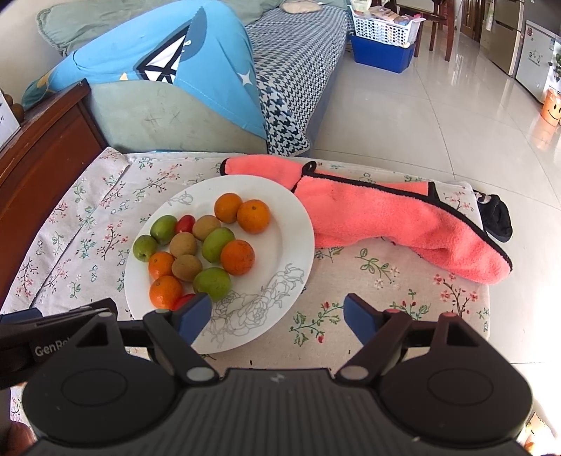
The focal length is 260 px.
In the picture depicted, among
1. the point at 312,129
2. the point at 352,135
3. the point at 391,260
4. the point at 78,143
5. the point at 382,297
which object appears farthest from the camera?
the point at 352,135

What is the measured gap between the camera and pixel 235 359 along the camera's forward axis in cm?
20.0

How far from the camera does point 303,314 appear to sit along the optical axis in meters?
0.221

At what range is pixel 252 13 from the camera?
909mm

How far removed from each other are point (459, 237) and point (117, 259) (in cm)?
37.4

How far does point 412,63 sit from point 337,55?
0.870 m

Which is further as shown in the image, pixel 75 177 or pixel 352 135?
pixel 352 135

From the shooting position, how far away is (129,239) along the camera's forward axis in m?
0.300

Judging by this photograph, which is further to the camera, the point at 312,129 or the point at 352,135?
the point at 352,135

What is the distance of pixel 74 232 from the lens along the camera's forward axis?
32.3cm

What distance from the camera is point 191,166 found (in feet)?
1.214

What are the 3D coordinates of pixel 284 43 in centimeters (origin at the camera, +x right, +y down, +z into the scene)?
(2.3, -54.0, 58.8)

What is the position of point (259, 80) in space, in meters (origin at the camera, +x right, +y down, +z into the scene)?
(-0.027, -0.248, 0.363)

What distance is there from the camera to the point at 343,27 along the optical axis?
1.092m

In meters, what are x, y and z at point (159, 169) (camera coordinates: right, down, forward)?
(-0.188, -0.106, 0.379)

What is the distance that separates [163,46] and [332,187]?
281mm

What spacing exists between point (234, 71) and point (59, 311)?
0.386 m

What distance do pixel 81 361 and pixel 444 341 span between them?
0.105m

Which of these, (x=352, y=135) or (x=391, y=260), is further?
(x=352, y=135)

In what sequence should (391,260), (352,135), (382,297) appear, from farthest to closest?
1. (352,135)
2. (391,260)
3. (382,297)

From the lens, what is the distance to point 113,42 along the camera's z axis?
9.62 inches

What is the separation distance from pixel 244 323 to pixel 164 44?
341 millimetres

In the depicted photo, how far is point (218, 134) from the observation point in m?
0.358
